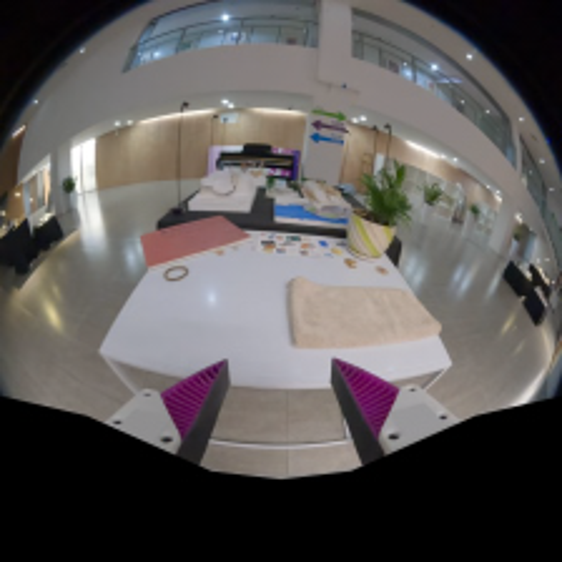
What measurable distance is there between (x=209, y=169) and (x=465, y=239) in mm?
7041

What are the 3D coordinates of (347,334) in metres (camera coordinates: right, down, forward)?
(0.138, 0.114, 0.436)

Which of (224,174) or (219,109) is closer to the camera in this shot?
(224,174)

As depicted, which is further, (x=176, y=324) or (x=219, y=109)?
(x=219, y=109)

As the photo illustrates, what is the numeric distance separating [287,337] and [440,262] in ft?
11.160

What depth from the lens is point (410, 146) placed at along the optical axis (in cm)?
449.5

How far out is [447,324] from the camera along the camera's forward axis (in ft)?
5.455

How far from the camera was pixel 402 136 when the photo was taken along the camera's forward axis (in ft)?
13.359

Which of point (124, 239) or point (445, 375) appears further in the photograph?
point (124, 239)

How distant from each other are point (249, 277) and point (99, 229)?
12.104 ft

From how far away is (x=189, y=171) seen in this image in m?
5.008

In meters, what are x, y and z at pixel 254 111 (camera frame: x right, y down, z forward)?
(-0.666, -4.199, 4.231)

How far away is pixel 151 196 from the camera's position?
3.916m

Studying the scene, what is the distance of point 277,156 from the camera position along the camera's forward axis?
3502mm

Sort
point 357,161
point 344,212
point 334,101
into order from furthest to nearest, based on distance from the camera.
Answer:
point 357,161
point 334,101
point 344,212

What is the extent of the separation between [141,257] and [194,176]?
13.163ft

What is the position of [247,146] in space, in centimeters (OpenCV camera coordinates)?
(-63.3, -246.6, 348.9)

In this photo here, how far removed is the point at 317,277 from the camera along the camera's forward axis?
0.624 meters

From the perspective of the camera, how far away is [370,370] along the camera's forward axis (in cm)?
38.2

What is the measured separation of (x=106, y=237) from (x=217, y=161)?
2.271 m

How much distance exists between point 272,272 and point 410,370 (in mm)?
439

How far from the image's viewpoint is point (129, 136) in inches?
155.19

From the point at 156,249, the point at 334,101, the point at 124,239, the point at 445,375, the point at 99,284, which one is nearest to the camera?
the point at 156,249
